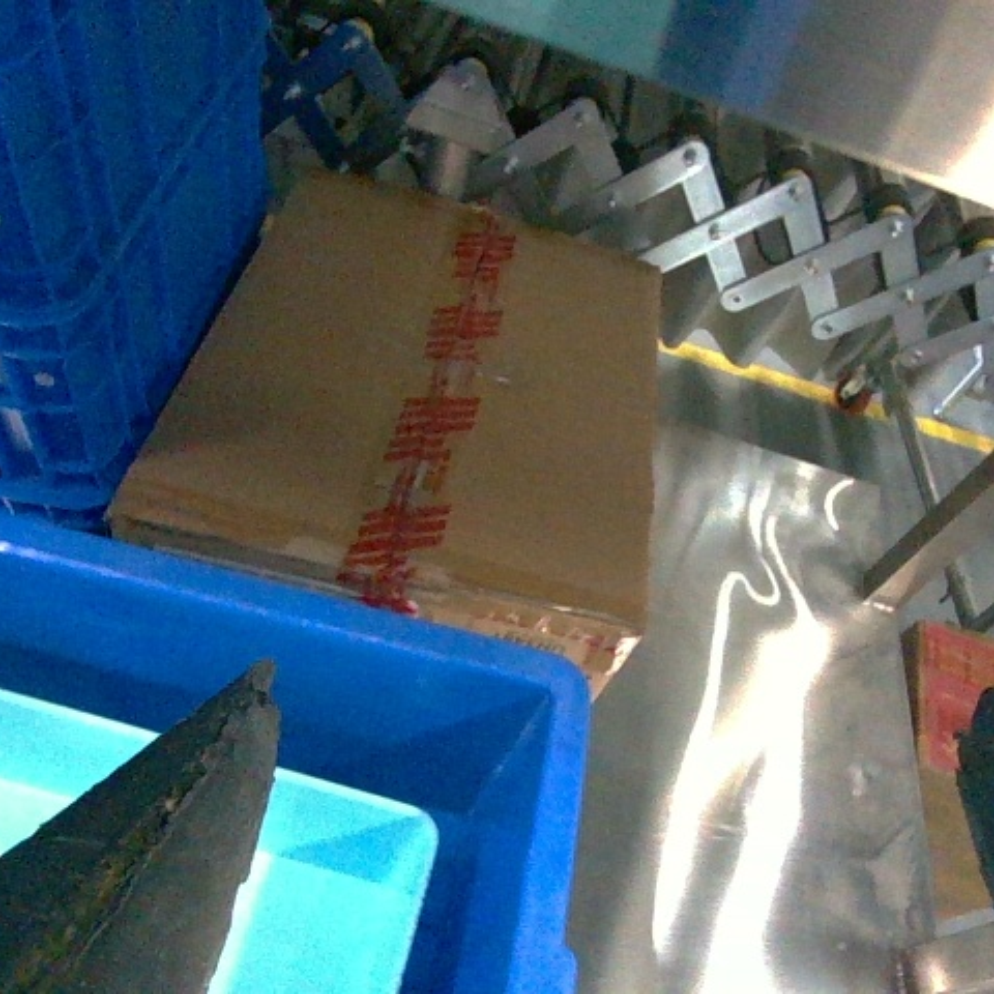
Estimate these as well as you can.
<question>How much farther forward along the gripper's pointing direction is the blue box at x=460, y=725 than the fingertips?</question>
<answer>205 mm.</answer>
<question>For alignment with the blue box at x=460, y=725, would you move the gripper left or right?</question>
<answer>Left.</answer>
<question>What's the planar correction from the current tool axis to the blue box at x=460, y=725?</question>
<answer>Left by 52 mm, then down by 208 mm.</answer>
